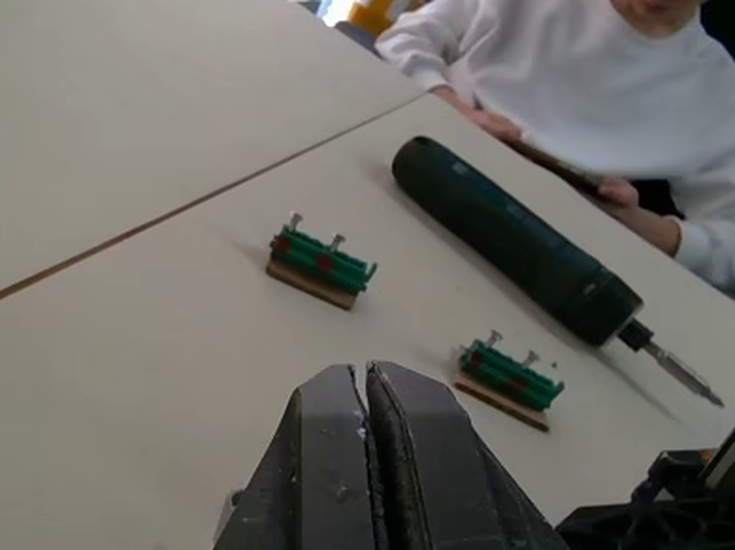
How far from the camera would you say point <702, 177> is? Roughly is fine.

It's about 43 inches away.

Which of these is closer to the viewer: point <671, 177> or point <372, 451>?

Point <372, 451> is closest.

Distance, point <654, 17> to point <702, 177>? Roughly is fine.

Around 9 inches.

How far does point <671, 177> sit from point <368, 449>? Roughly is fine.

Estimated: 44 inches.

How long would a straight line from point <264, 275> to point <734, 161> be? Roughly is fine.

About 38 inches apart.

